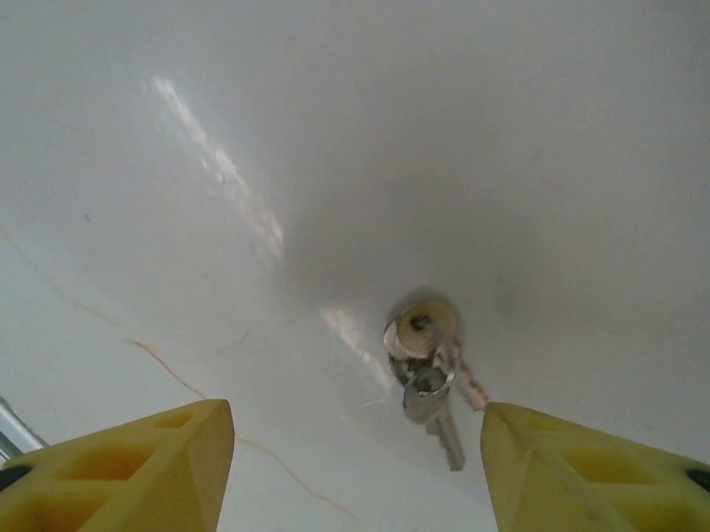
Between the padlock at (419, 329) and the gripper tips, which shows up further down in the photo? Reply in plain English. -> In the photo, the gripper tips appear further down.
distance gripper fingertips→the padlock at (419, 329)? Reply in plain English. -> Something like 1.3 inches.
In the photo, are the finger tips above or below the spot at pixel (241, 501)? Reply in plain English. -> In the photo, the finger tips are above the spot at pixel (241, 501).
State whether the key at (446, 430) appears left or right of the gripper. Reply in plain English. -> Confirmed: right.
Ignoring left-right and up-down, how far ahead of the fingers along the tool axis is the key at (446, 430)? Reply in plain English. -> 1.1 inches more.
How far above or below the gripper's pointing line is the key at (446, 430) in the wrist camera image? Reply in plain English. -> It's 1.3 inches down.
